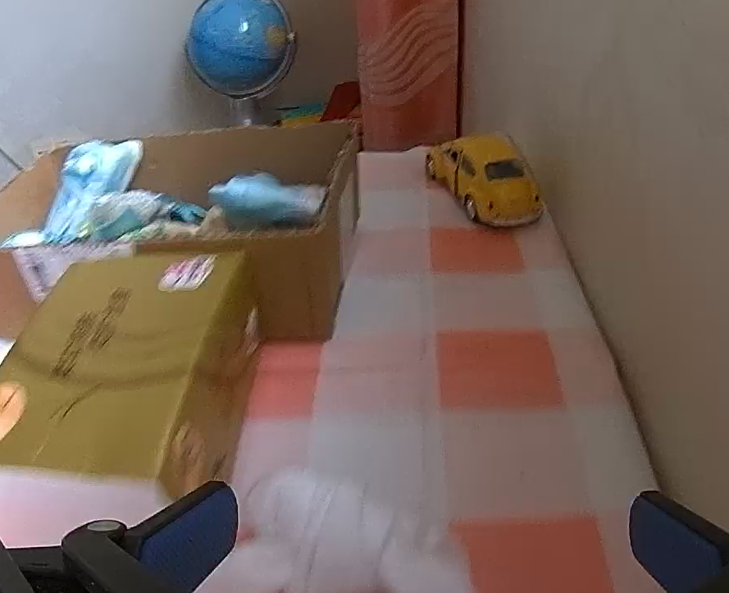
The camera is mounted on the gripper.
How much distance separates the camera from the spot at column 665, row 193, in centimetres?
About 22.2 centimeters from the camera.
Nearer to camera: the spot at column 700, row 390, or the spot at column 275, row 223?
That's the spot at column 700, row 390.
Say whether the spot at column 369, row 166 is located less than 100 centimeters from the camera that shot this.
yes
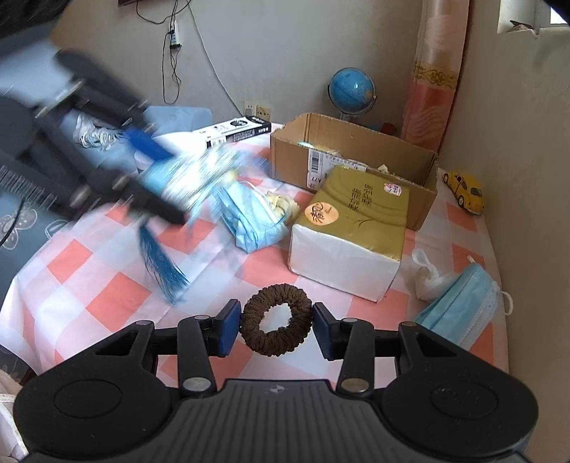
How much distance separates the camera from the spot at column 265, row 55, in centimetres?
About 119.2 centimeters from the camera.
Nearer to camera: the spot at column 195, row 27, or the spot at column 292, row 339?
That's the spot at column 292, row 339.
Say whether the spot at column 265, row 210 is located less than 10 centimeters from the camera that shot this.
no
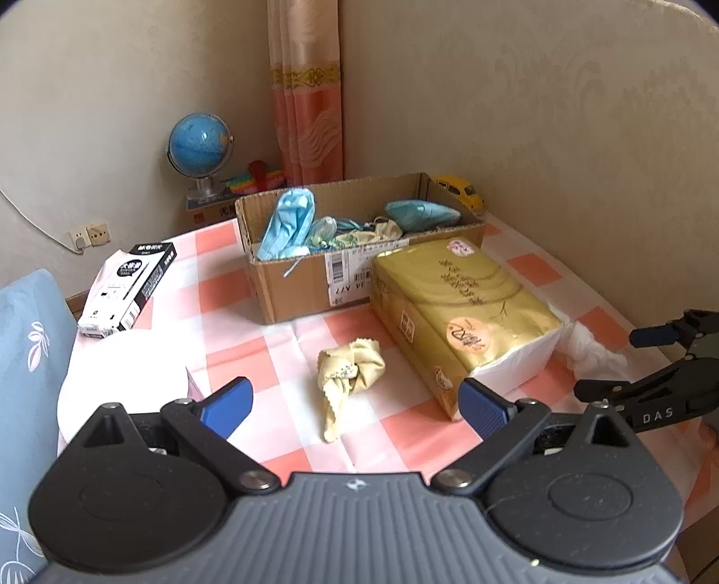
How much distance separates the camera from the spot at column 580, row 274, in centimetres?
About 35.0 centimeters from the camera.
Nearer to camera: the spot at column 628, row 437, or the spot at column 437, row 298?
That's the spot at column 628, row 437.
Say whether the spot at column 226, row 75 is located less than 150 centimeters from the camera that shot this.
yes
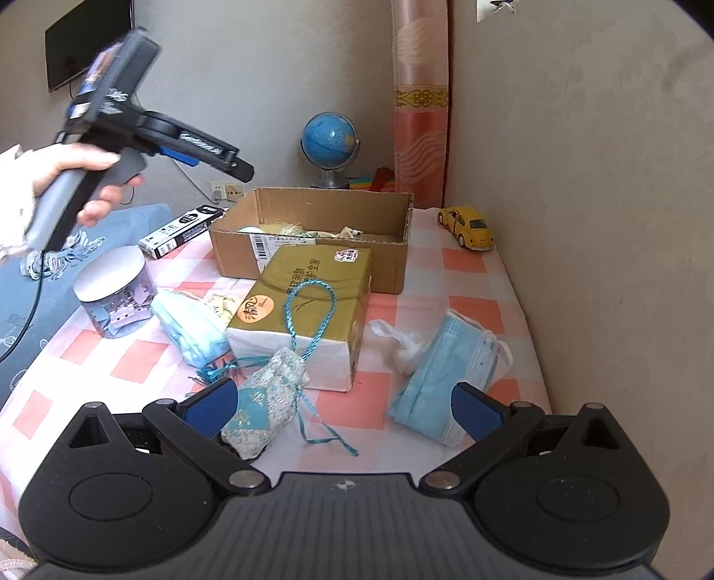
How much distance separates the camera from the spot at column 437, row 321, in centimetres?
About 32.0 centimeters from the camera.
Nearer to camera: the spot at column 303, row 159, or the spot at column 575, row 69?
That's the spot at column 575, row 69.
Say whether the spot at column 338, row 344 is located less than 53 centimeters from the camera that shot this.
yes
